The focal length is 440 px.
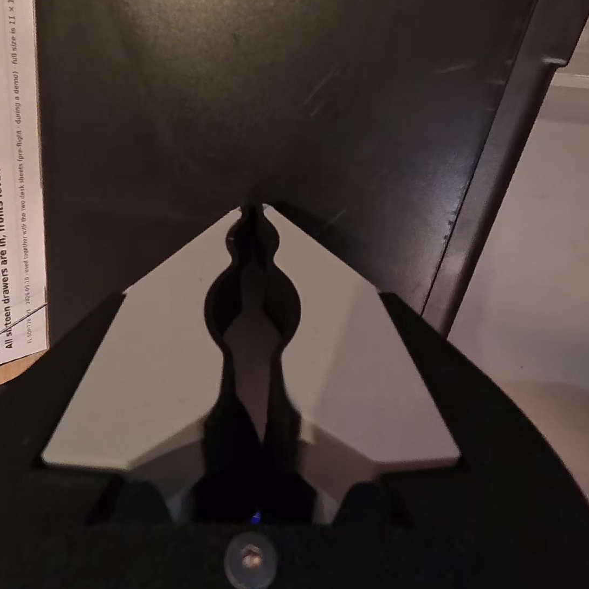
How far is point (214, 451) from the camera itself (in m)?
0.07

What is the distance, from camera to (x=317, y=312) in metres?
0.09

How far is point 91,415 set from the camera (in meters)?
0.07

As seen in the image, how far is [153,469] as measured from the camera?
65mm

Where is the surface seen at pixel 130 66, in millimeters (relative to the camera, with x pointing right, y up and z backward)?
(-53, 74, -131)

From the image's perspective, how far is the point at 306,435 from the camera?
72 millimetres

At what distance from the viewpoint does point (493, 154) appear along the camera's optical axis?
0.14 metres

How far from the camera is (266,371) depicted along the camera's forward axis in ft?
0.59

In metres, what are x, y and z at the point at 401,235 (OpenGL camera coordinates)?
(0.035, 0.021, -0.150)

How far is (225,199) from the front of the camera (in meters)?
0.15

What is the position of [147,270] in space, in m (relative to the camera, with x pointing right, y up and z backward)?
(-0.057, 0.010, -0.163)

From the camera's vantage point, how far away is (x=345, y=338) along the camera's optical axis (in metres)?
0.09
